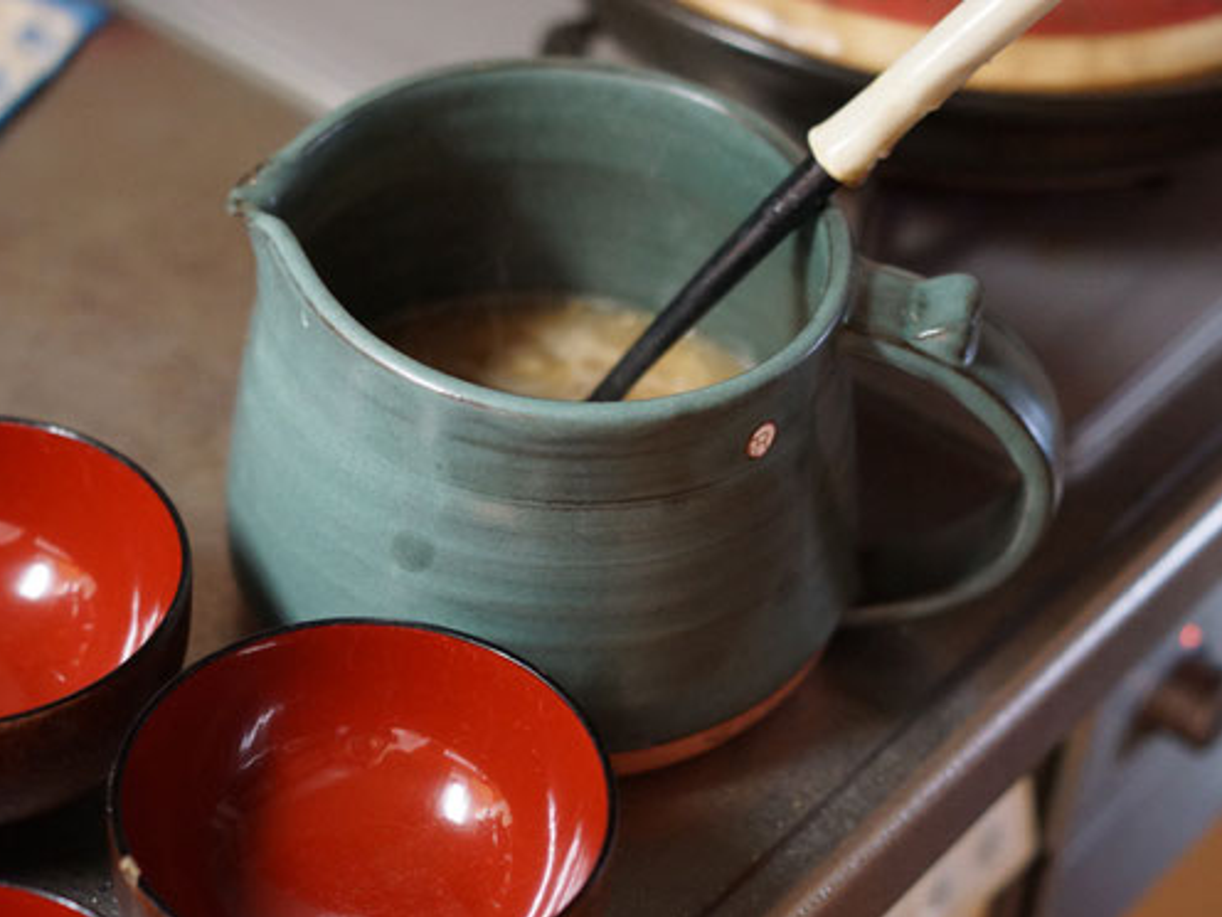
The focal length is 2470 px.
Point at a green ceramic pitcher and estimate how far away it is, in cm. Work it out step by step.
Position in the image: (585, 491)
Edge pixels: (259, 269), (1013, 565)
Apparent size = √((1013 − 259)² + (565 − 269)²) = 810 px
True size ≈ 20.1 cm
Distance from the camera = focal length × true size / apparent size = 2470 × 20.1 / 810 = 61.3 cm
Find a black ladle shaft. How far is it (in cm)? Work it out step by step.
Position in the image: (723, 272)
Edge pixels: (594, 400), (824, 171)
Apparent size = √((824 − 594)² + (400 − 171)²) = 325 px
True size ≈ 8.4 cm
Distance from the camera = focal length × true size / apparent size = 2470 × 8.4 / 325 = 63.8 cm
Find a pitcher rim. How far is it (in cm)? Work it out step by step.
Position in the image: (498, 400)
Edge pixels: (227, 203), (848, 301)
Apparent size = √((848 − 227)² + (301 − 203)²) = 629 px
True size ≈ 15.0 cm
Distance from the camera = focal length × true size / apparent size = 2470 × 15.0 / 629 = 58.9 cm
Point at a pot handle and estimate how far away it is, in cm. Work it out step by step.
Position in the image: (984, 393)
Edge pixels: (937, 277), (994, 585)
Apparent size = √((994 − 937)² + (585 − 277)²) = 313 px
True size ≈ 7.8 cm
Distance from the camera = focal length × true size / apparent size = 2470 × 7.8 / 313 = 61.6 cm
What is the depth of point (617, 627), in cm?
60.0
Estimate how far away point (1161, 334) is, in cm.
78.9
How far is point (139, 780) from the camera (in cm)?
57.3
